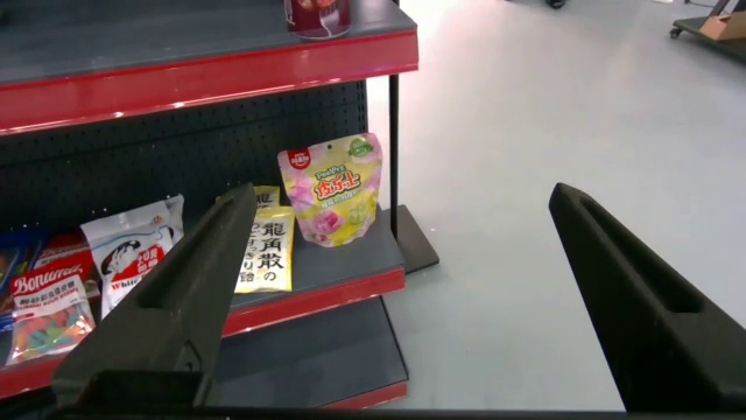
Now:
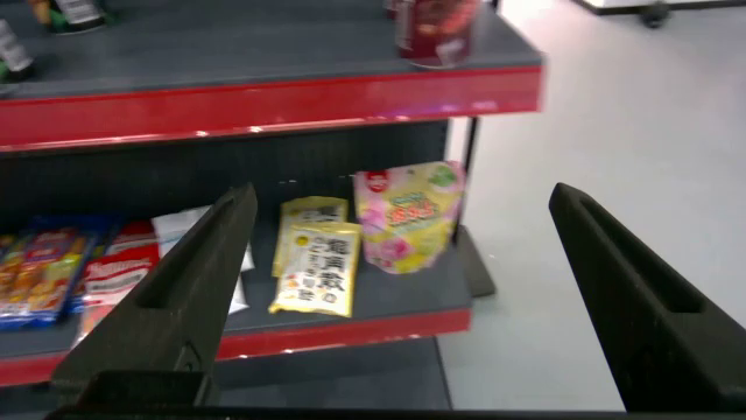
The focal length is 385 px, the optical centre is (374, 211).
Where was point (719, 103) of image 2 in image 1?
[616, 71]
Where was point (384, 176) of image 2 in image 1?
[305, 153]
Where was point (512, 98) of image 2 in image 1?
[395, 61]
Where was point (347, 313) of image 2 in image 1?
[288, 287]
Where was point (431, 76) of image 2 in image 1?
[321, 46]
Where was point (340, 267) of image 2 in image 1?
[278, 247]
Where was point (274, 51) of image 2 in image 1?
[173, 36]
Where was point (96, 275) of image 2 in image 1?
[23, 290]
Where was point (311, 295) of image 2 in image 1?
[252, 276]
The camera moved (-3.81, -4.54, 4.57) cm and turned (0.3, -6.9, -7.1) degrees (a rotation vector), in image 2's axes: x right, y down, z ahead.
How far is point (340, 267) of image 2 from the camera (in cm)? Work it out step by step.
Match in image 1: (278, 247)
Lens distortion: small
With the camera's turn undone = (278, 247) rotated by (-0.3, 6.9, 7.1) degrees = (322, 239)
Shift in y = 239 - 267 = -28 px
Pixels from centre = 239 - 211 = 28 px
Depth = (focal length · move down - pixels from centre · move ahead) / shift = (385 · (-4.54) - 28 · 4.57) / (-28) = (-1747.9 - 127.96) / (-28) = -1875.86 / (-28) = 67.0 cm
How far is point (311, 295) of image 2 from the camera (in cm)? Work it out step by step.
Match in image 1: (252, 276)
Lens distortion: small
With the camera's turn undone = (252, 276) rotated by (-0.3, 6.9, 7.1) degrees = (294, 264)
Shift in y = 264 - 295 = -31 px
Pixels from centre = 264 - 211 = 53 px
Depth = (focal length · move down - pixels from centre · move ahead) / shift = (385 · (-4.54) - 53 · 4.57) / (-31) = (-1747.9 - 242.21) / (-31) = -1990.11 / (-31) = 64.2 cm
